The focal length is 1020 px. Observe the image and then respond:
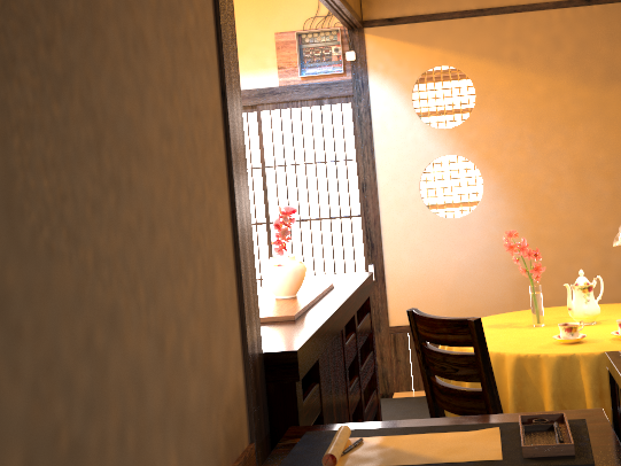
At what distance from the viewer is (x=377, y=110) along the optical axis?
22.1 ft

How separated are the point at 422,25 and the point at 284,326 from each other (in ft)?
11.9

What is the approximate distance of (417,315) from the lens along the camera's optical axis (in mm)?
3738

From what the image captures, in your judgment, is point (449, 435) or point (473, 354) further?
point (473, 354)

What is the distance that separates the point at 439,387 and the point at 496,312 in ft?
10.1

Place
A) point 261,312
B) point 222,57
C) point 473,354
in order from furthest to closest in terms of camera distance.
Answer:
point 261,312, point 473,354, point 222,57

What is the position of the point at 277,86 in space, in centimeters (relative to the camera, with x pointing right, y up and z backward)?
(-22, 99, -684)

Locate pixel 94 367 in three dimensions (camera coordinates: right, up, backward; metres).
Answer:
(-0.38, -0.23, -1.84)

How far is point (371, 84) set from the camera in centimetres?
674

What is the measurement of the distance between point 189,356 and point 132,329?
382 mm

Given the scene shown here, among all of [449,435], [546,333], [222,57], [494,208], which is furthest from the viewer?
[494,208]

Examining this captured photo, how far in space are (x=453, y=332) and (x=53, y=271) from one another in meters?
2.08

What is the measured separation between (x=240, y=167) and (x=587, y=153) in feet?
13.5

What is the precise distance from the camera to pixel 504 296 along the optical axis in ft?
22.0

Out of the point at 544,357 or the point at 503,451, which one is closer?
the point at 503,451

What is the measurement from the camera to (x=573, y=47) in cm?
651

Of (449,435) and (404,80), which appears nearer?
(449,435)

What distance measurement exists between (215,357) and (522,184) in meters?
4.38

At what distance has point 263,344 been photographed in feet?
10.6

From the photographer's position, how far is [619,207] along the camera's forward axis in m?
6.53

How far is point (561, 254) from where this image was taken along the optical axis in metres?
6.61

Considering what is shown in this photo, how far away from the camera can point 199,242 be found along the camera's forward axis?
2.54 meters

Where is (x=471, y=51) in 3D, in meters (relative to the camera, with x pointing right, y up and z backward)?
(1.06, 1.20, -6.62)
